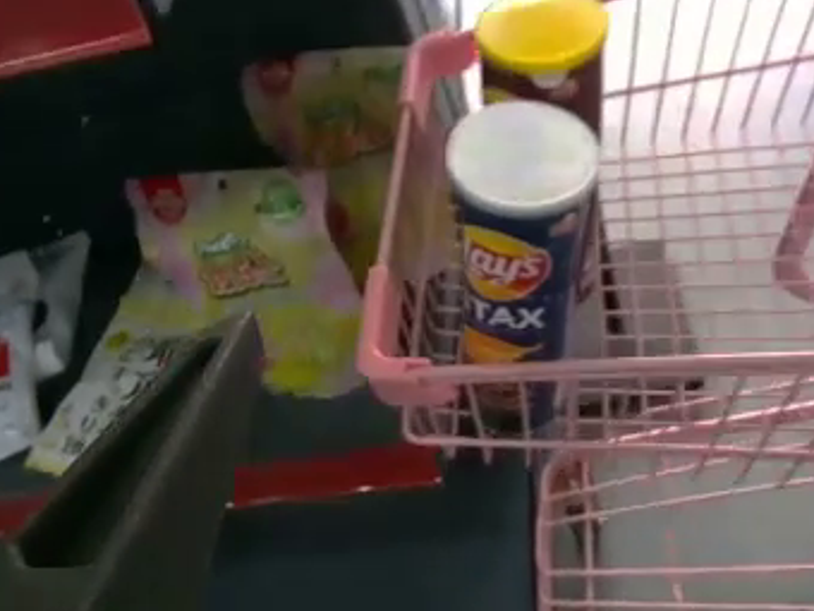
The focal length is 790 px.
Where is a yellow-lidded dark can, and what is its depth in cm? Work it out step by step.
Position in the image: (520, 152)
Edges: (463, 232), (582, 232)
Size in the image = 582 - 463 = 119 px
True size ≈ 5.4 cm
Depth = focal length * true size / size in the image = 790 * 5.4 / 119 = 35.8 cm
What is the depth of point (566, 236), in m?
0.349
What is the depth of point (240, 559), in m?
1.037
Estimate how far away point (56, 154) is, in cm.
75.2
